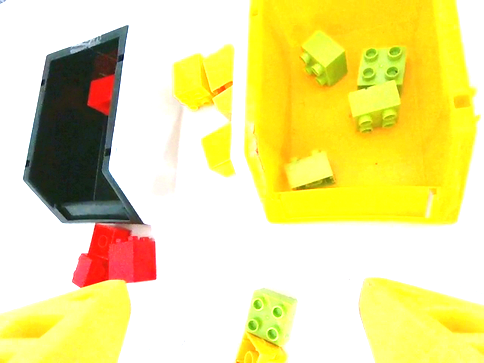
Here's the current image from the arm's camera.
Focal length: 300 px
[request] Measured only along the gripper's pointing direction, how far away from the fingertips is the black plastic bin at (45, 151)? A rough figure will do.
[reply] The black plastic bin at (45, 151) is 9 inches ahead.
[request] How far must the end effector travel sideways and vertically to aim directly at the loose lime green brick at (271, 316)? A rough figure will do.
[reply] Adjust 1 inch to the right and 4 inches down.
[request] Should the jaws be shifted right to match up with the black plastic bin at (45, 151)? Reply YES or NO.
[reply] NO
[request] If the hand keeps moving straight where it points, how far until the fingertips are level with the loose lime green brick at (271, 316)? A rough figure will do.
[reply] 3 inches forward.
